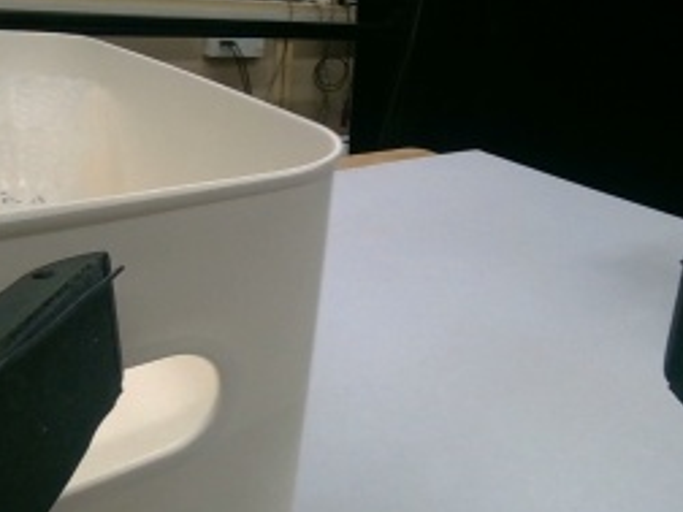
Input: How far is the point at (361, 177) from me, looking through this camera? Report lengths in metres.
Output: 0.630
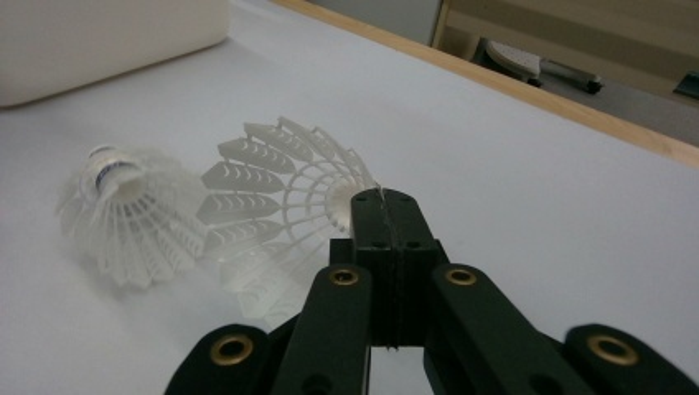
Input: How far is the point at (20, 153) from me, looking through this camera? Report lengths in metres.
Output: 0.248
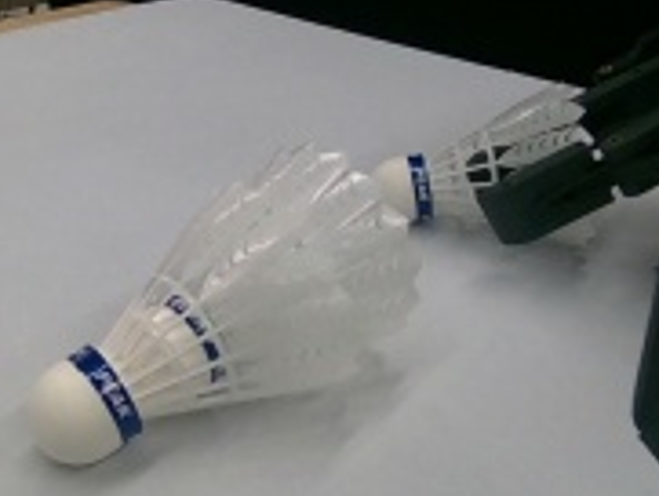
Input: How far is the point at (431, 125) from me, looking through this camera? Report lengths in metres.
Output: 0.444
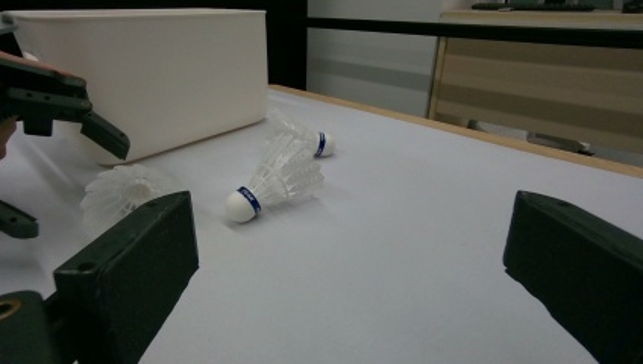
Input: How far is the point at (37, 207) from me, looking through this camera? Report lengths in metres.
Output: 0.290
